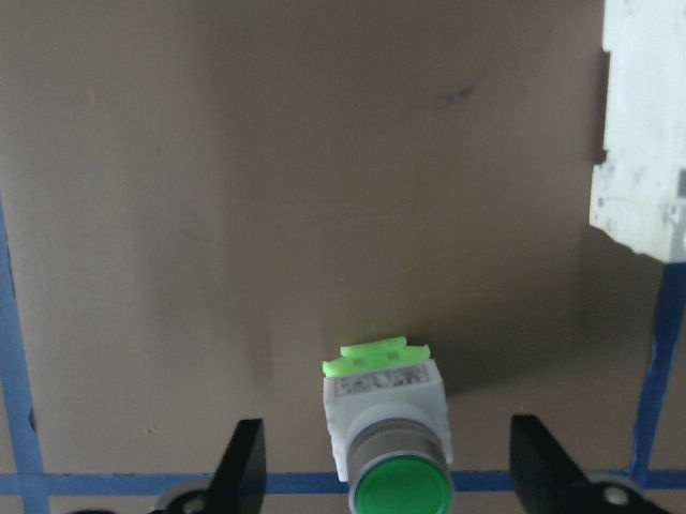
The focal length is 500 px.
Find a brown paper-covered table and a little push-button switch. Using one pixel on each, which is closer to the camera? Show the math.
Brown paper-covered table: pixel (269, 193), depth ≈ 16.7 cm
Little push-button switch: pixel (386, 419), depth ≈ 13.9 cm
Comparison: 13.9 < 16.7
Closer: little push-button switch
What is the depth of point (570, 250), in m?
0.176
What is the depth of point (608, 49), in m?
0.157
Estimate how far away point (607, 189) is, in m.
0.162
